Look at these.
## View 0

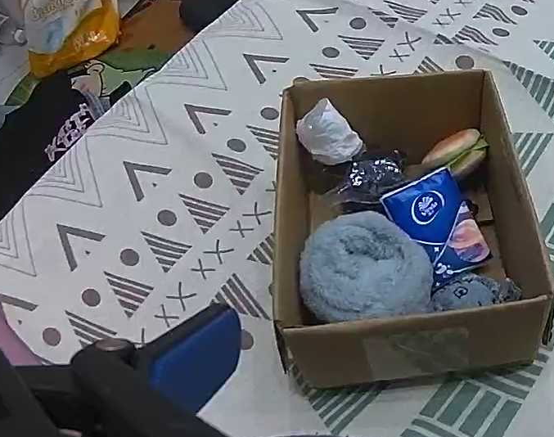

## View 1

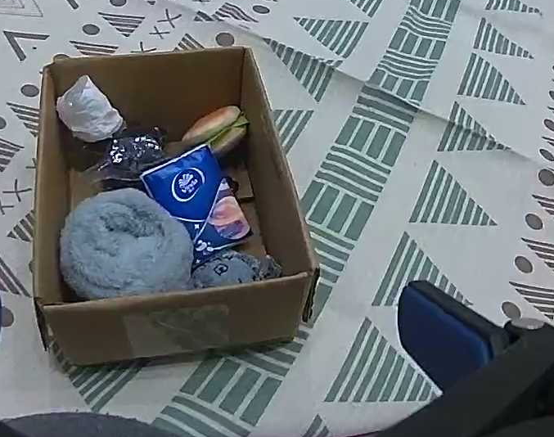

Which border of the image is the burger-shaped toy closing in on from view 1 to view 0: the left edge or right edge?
Right edge.
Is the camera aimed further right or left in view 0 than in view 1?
Left.
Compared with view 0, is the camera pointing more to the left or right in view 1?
Right.
